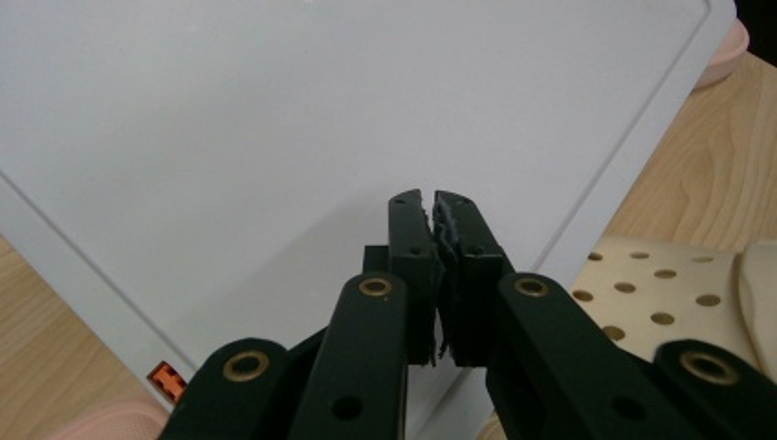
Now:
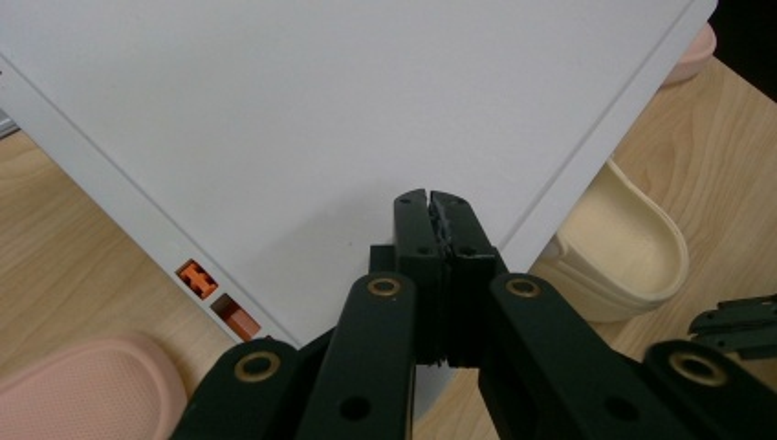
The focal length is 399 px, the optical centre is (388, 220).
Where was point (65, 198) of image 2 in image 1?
hidden
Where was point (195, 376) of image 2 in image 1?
hidden
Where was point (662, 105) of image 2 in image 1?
[694, 111]
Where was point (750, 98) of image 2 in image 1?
out of view
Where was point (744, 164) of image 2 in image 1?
out of view
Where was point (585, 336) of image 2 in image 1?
on the gripper
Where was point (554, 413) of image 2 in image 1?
on the gripper
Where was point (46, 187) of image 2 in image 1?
hidden
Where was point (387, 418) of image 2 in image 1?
on the gripper
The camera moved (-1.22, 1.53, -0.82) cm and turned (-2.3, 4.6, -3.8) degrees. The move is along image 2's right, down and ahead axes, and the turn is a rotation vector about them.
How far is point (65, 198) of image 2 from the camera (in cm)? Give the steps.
In image 1: hidden, so can't triangulate
Estimated depth: about 26.4 cm
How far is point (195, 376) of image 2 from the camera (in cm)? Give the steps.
In image 1: hidden, so can't triangulate
Estimated depth: about 23.9 cm
